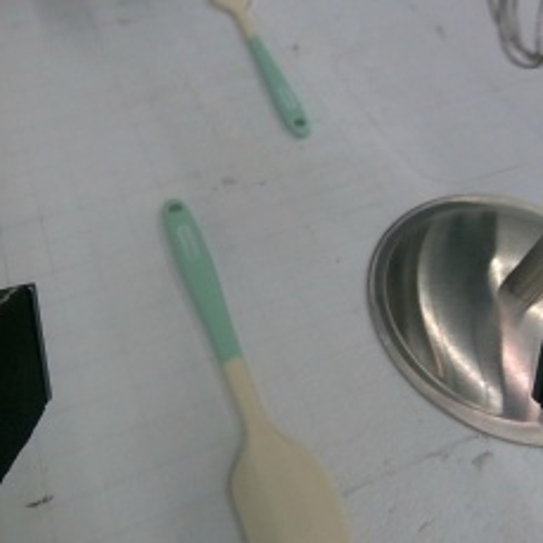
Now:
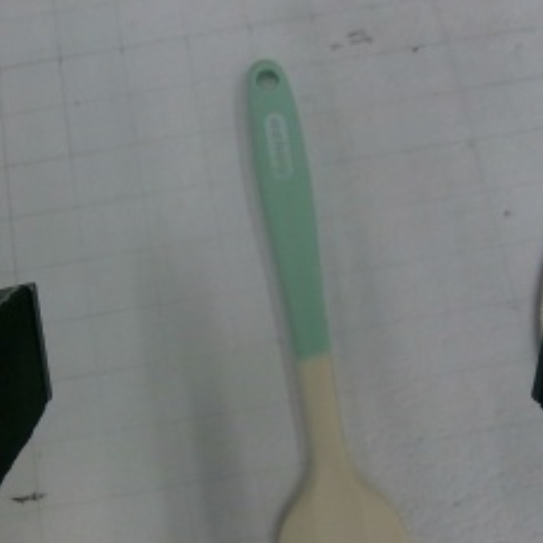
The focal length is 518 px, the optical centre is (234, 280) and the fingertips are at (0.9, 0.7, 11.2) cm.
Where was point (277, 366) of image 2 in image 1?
[210, 375]
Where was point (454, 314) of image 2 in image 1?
[319, 322]
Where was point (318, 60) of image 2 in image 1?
[205, 197]
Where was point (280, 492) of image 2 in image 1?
[227, 457]
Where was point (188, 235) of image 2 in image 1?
[138, 305]
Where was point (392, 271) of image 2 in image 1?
[274, 304]
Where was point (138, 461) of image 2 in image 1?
[121, 457]
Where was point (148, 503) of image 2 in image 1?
[132, 486]
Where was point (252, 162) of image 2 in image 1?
[173, 255]
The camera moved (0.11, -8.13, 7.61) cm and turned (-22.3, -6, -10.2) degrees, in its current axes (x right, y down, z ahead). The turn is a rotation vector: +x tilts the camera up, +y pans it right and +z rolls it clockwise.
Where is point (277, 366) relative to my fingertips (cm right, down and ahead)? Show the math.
In image 1: (210, 375)
Lens distortion: small
With the camera's turn undone = (210, 375) rotated by (22.3, 6, 10.2) degrees = (266, 171)
Shift in y = 171 - 366 = -195 px
Pixels from centre = 171 - 280 = -109 px
Depth = (focal length · move down - pixels from centre · move ahead) / shift = (518 · (-8.13) - (-109) · 7.61) / (-195) = (-4211.34 - (-829.49)) / (-195) = -3381.85 / (-195) = 17.3 cm
Right of the camera = (x - centre x) · depth / focal length = (277 - 234) · 17.3 / 518 = 1.4 cm
Down from the camera = (y - centre y) · depth / focal length = (366 - 280) · 17.3 / 518 = 2.9 cm
From the fingertips = (right, down, depth) - fingertips = (1.4, 2.9, 17.3) - (0.9, 0.7, 11.2) = (0.5, 2.2, 6.1) cm
If I closed now, would that point be between the fingertips? no
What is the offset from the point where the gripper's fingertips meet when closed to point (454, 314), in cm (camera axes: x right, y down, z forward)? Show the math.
In image 1: (319, 322)
Lens distortion: small
With the camera's turn undone = (319, 322) rotated by (22.3, 6, 10.2) degrees = (390, 136)
Shift in y = 136 - 314 = -178 px
Pixels from centre = 136 - 280 = -144 px
Depth = (focal length · move down - pixels from centre · move ahead) / shift = (518 · (-8.13) - (-144) · 7.61) / (-178) = (-4211.34 - (-1095.84)) / (-178) = -3115.5 / (-178) = 17.5 cm
Right of the camera = (x - centre x) · depth / focal length = (454 - 234) · 17.5 / 518 = 7.4 cm
Down from the camera = (y - centre y) · depth / focal length = (314 - 280) · 17.5 / 518 = 1.1 cm
From the fingertips = (right, down, depth) - fingertips = (7.4, 1.1, 17.5) - (0.9, 0.7, 11.2) = (6.5, 0.4, 6.3) cm
If I closed now, would that point be between the fingertips? no
